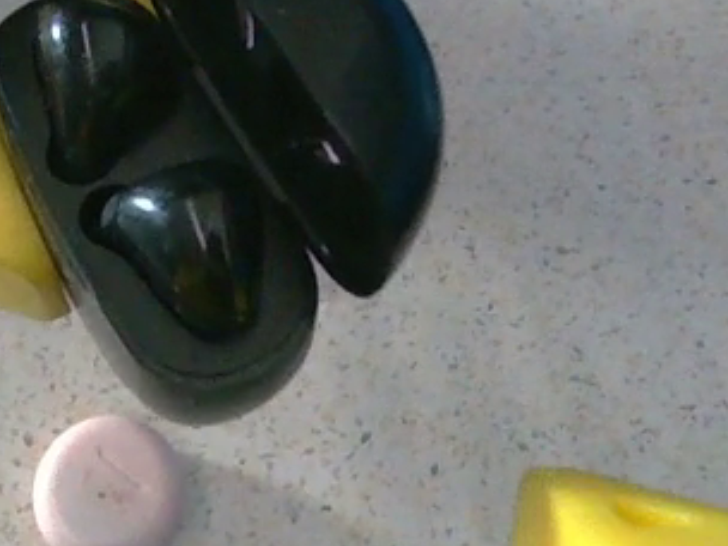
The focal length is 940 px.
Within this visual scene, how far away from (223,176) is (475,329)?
296 millimetres

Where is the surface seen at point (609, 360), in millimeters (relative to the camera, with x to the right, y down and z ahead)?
(93, 33, 387)

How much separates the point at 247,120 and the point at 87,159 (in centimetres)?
1.6

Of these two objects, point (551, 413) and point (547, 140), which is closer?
point (551, 413)

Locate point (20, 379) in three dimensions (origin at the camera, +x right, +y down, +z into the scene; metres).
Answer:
(-0.122, 0.039, 0.326)

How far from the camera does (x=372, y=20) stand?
3.23 inches

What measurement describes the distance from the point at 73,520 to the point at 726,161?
1.051 feet

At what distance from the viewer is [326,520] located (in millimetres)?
334

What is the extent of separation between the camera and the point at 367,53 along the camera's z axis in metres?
0.081

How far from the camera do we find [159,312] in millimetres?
88

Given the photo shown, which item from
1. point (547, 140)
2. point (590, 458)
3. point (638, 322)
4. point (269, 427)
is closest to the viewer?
point (269, 427)

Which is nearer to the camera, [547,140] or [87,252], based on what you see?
[87,252]

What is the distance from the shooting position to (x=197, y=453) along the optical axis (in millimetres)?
332

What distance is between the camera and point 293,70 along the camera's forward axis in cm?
7.9

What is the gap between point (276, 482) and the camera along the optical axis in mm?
335

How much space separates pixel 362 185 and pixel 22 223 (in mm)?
41

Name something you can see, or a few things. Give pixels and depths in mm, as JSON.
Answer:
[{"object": "open black charging case", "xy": [168, 228], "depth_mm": 84}]

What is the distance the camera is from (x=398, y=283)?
0.379 metres
